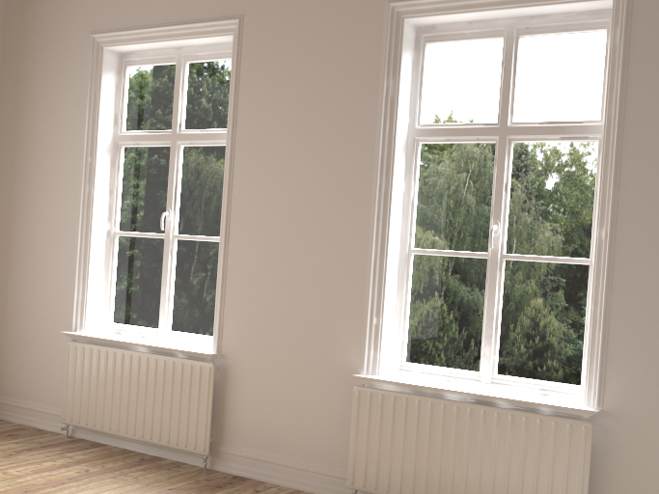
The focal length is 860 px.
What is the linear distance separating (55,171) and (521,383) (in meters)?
3.37

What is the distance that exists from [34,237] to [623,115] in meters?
3.89

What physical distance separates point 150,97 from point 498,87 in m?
2.37

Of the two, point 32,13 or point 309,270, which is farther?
point 32,13

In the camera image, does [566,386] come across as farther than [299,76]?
No

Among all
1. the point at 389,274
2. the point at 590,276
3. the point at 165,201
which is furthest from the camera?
the point at 165,201

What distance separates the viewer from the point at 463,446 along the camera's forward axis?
4044mm

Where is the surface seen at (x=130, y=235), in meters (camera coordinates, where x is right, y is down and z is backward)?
(-1.30, -0.07, -5.60)

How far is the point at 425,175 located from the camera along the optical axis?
14.9 ft

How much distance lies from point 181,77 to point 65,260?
1421 mm

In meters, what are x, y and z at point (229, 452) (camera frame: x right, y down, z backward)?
(-0.57, 1.17, -4.84)

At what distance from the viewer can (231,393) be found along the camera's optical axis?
4874 millimetres

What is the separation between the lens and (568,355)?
4.09 meters

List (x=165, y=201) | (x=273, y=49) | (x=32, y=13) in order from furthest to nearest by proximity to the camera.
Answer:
(x=32, y=13) > (x=165, y=201) > (x=273, y=49)

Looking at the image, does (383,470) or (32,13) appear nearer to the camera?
(383,470)

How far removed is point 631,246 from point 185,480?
261cm

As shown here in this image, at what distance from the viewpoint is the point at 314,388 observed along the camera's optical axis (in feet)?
15.0

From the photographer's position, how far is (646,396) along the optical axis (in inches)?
145

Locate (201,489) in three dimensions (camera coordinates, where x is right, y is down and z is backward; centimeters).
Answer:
(-67, 127, -446)

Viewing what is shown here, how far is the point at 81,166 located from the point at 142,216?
509 mm

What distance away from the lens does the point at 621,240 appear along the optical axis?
3784mm

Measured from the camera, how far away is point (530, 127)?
4210 millimetres

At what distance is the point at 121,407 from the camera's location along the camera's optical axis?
5207mm
